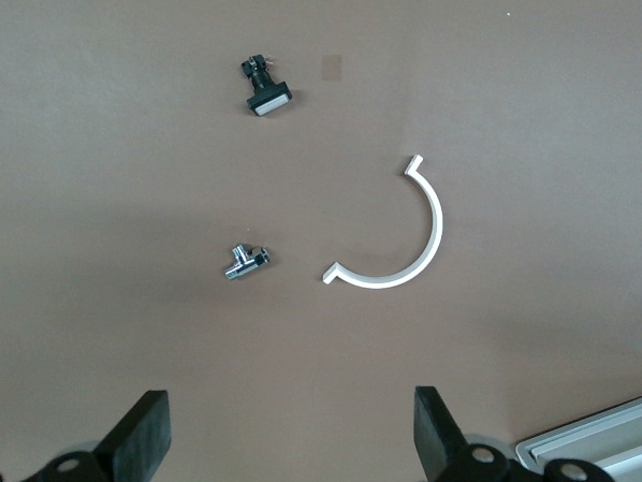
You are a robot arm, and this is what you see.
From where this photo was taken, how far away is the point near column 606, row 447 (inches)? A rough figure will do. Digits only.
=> 22
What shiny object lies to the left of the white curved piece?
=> A small metal T-shaped fitting
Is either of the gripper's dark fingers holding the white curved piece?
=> No, it's lying free.
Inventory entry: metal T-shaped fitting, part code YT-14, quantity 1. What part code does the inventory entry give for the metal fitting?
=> YT-14
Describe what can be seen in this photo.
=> A white curved strip, a small shiny metal T-shaped fitting and a small black part with a pale end lie spread out on a plain brownish-grey surface. Two dark gripper fingers reach in from the bottom edge. Part of a pale, rimmed object shows in the lower right corner.
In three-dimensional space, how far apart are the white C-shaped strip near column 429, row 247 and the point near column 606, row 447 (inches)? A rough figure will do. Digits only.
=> 14
